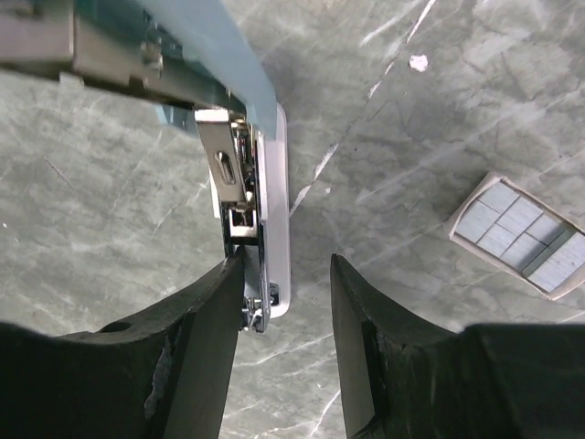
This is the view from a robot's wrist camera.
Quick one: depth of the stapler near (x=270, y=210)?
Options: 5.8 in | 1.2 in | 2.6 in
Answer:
5.8 in
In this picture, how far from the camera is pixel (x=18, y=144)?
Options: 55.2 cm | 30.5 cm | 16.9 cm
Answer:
16.9 cm
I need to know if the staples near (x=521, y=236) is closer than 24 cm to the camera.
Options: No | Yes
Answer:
Yes
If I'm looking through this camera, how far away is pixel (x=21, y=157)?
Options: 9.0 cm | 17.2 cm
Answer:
17.2 cm
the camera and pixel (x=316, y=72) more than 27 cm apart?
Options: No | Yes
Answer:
No
